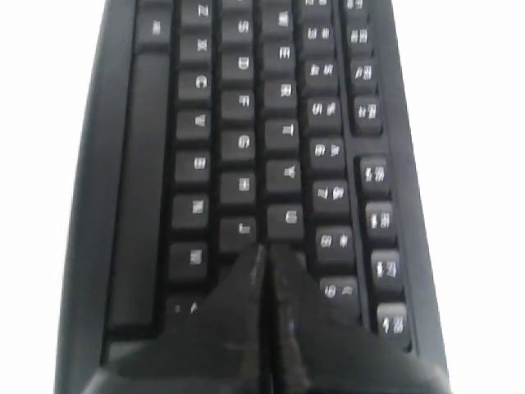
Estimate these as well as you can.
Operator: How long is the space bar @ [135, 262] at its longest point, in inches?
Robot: That's around 4.6 in.
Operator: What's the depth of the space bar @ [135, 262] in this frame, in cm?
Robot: Estimated at 15.6 cm.
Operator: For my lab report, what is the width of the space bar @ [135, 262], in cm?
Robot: Around 1.7 cm, I'd say.
